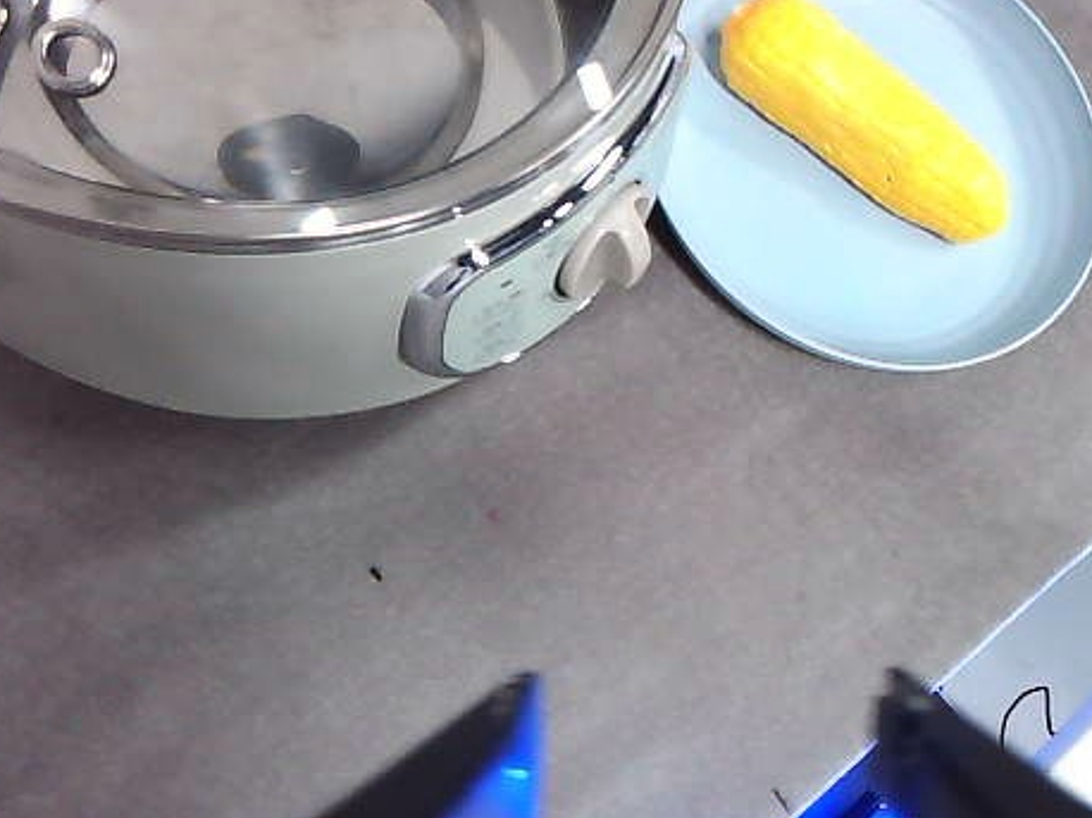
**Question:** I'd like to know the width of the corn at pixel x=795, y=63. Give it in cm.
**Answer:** 4.4 cm

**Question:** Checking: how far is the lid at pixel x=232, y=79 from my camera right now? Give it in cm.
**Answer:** 36.6 cm

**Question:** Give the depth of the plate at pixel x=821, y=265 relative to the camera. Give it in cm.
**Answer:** 42.7 cm

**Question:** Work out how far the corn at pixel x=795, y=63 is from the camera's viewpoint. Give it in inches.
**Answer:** 16.4 in

